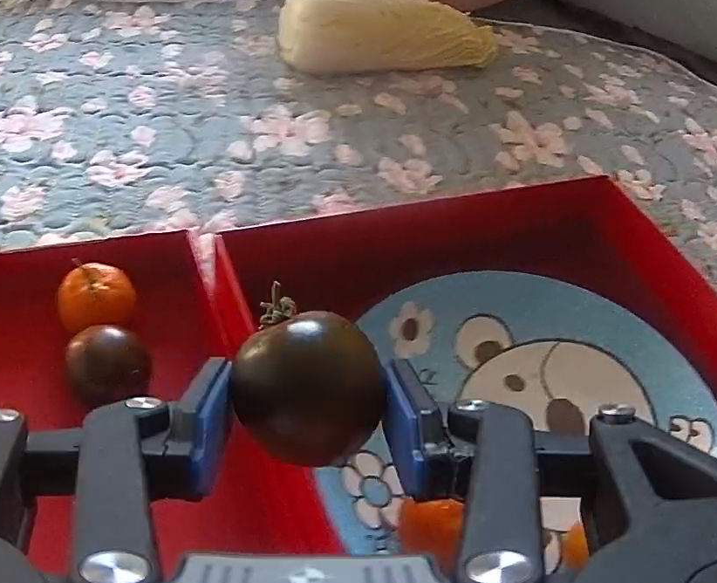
Measured from the camera, the surface at (16, 16) is 22 inches away.
In this image, the depth of the surface at (104, 268) is roughly 12 inches.
Measured from the camera, the farther of the surface at (97, 173) and the surface at (72, 305) is the surface at (97, 173).
Between the surface at (215, 185) and the surface at (133, 534), the greater distance from the camera belongs to the surface at (215, 185).
The surface at (104, 268) and the surface at (67, 355) are 2 inches apart.
Along the camera's viewing axis, the surface at (67, 355) is 11 inches out.
